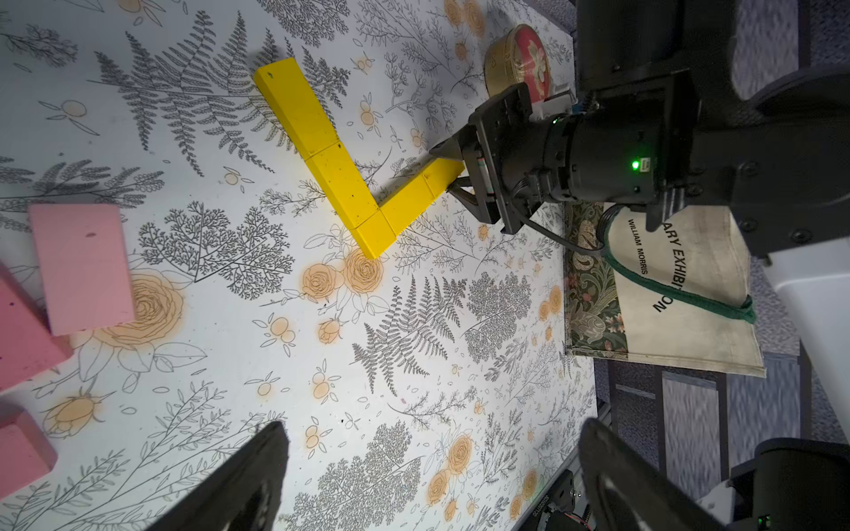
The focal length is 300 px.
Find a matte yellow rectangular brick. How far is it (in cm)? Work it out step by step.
Location: (281, 82)
Endpoints: (277, 117), (314, 95)
Span in the image = √((314 − 277)² + (117 − 95)²) = 43 px
Real span ≈ 3.1 cm
Depth = focal length × real span / span in the image = 300 × 3.1 / 43 = 21.6 cm
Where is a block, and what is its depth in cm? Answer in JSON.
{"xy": [78, 233], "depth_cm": 14.8}
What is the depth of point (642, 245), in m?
0.421
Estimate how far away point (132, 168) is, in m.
0.171
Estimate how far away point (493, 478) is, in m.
0.391
